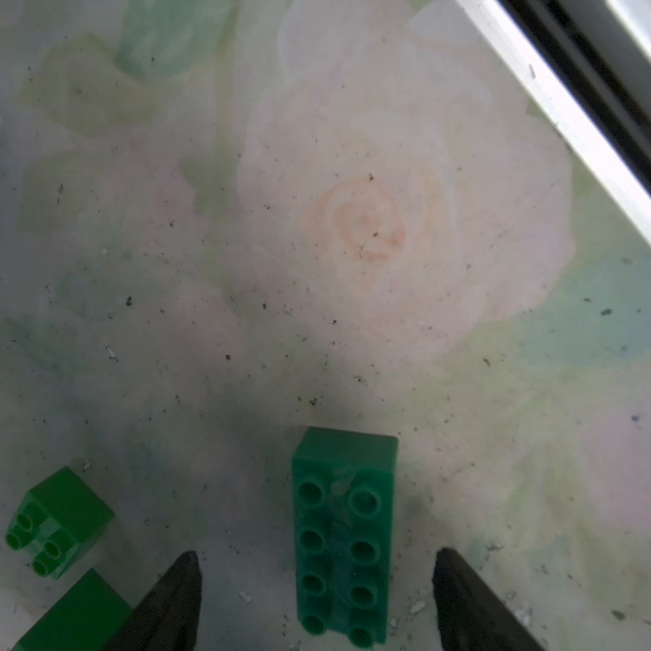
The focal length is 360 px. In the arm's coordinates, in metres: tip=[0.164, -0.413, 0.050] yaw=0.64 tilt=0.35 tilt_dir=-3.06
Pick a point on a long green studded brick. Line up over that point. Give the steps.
Long green studded brick: pixel (340, 535)
Where the gripper would land: (328, 525)
Offset right in the image ≈ 0.004 m
Offset up in the image ≈ -0.003 m
Image right, in the arm's axes = (cos(yaw), sin(yaw)) = (cos(0.64), sin(0.64)) = (0.802, 0.597)
Image up, in the arm's axes = (-sin(yaw), cos(yaw)) = (-0.597, 0.802)
Move = offset right · image right + offset up · image up = 0.004 · (0.802, 0.597) + (-0.003) · (-0.597, 0.802) = (0.005, 0.000) m
Goal = tip + move = (0.164, -0.413) + (0.005, 0.000) = (0.169, -0.413) m
Length of the move = √(0.005² + 0.000²) = 0.005 m
Lined up before the move (within 0.02 m)? 0.005 < 0.02, so yes
